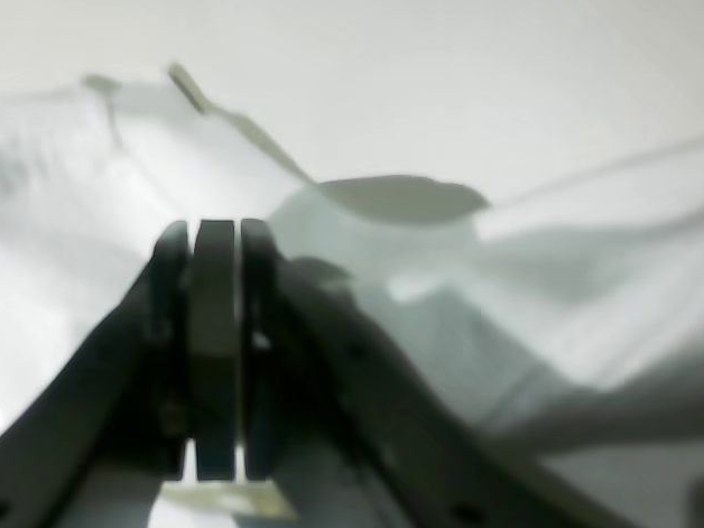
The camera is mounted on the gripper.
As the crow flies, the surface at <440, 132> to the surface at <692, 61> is 39 millimetres.
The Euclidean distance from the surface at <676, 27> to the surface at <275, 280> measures 67 millimetres.
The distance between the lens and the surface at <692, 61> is 94 millimetres.
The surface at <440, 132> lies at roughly 116 millimetres from the camera.
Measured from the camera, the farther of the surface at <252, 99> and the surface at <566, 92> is the surface at <252, 99>.
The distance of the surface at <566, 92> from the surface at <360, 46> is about 40 millimetres.
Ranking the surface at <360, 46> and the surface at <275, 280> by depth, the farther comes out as the surface at <360, 46>.
